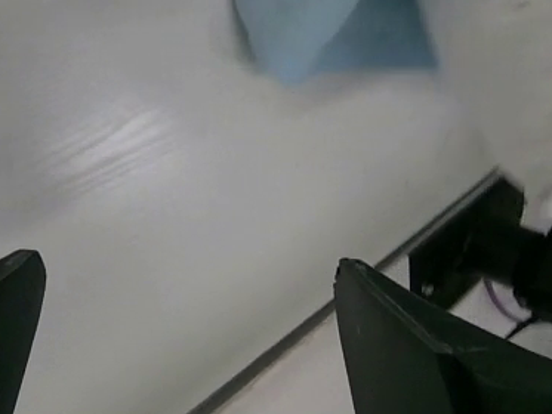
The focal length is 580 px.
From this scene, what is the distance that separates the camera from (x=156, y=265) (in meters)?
0.348

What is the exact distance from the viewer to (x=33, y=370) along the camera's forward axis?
309 millimetres

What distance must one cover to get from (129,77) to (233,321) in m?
0.195

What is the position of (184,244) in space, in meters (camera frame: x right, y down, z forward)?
(-0.057, 0.023, 0.358)

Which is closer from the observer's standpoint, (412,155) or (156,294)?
(156,294)

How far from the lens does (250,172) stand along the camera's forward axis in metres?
0.379

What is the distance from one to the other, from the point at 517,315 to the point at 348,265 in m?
0.707

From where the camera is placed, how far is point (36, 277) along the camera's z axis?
0.141 m

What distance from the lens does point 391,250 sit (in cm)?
53.1

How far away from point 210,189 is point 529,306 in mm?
338

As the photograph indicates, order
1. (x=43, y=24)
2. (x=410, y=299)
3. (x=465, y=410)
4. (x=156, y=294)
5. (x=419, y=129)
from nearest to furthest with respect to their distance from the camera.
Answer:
(x=465, y=410), (x=410, y=299), (x=43, y=24), (x=156, y=294), (x=419, y=129)

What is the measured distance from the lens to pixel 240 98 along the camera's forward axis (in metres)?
0.353

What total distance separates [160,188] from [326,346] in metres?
0.243

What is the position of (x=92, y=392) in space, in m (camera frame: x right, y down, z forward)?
(-0.112, 0.113, 0.343)

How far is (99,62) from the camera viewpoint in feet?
0.924

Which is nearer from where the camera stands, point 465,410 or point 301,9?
point 465,410

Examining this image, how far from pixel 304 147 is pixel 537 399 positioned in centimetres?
34.9

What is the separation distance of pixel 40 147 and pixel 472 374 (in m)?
0.245

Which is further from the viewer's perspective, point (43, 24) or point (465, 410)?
point (43, 24)

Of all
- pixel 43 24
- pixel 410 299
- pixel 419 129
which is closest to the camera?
pixel 410 299

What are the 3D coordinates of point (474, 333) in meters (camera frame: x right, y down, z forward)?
(0.032, 0.021, 0.099)

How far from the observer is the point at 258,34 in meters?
0.317

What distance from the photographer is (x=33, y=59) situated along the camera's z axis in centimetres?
25.8
